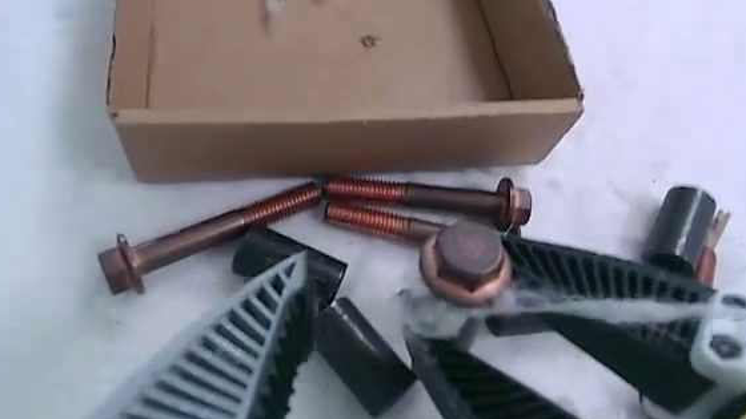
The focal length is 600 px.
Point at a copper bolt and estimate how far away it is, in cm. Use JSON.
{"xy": [127, 262], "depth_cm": 18.7}
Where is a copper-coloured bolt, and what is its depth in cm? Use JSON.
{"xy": [464, 262], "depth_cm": 13.6}
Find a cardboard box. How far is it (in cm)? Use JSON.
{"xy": [219, 95], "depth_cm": 23.9}
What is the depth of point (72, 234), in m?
0.206
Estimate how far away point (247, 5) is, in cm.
26.5
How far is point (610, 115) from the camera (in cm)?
27.5
